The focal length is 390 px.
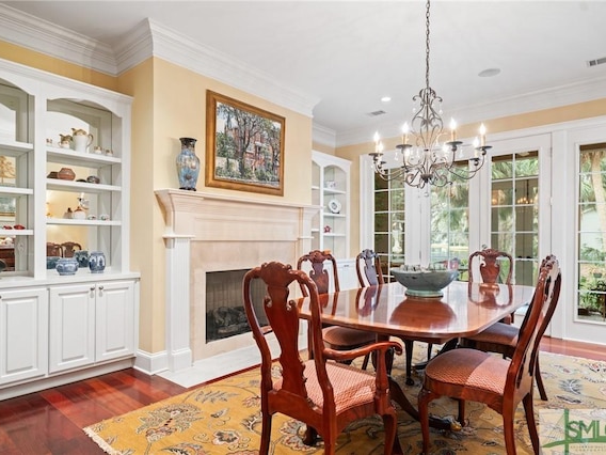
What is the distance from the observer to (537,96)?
4.57 metres

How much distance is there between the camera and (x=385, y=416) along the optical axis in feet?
5.97

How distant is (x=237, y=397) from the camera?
2732 millimetres

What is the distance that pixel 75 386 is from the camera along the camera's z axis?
2996 mm

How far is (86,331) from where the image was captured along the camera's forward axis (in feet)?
10.1

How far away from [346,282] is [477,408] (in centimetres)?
312

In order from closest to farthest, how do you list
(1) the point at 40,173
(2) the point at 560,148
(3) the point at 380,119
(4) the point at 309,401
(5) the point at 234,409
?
(4) the point at 309,401, (5) the point at 234,409, (1) the point at 40,173, (2) the point at 560,148, (3) the point at 380,119

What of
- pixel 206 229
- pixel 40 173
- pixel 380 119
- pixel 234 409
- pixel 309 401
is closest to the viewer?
pixel 309 401

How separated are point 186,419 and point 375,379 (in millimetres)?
1287

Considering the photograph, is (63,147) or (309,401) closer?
(309,401)

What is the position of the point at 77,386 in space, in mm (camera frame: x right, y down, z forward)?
(-1736, 1220, 2998)

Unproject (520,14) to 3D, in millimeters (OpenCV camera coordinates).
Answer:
(1669, -1635, 2954)

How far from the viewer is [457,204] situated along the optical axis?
520cm

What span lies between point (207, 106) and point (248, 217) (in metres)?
1.13

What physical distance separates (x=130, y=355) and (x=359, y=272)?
2099mm

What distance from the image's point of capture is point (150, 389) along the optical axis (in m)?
2.92

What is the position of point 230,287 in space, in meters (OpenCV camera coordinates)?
(-0.74, 0.62, 3.99)

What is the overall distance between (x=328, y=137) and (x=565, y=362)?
4.35m

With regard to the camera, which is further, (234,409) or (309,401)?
(234,409)

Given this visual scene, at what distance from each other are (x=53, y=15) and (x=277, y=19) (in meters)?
1.73

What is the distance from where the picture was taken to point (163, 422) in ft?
7.78

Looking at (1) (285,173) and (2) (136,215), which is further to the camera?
(1) (285,173)

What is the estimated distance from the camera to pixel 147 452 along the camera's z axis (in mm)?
2056
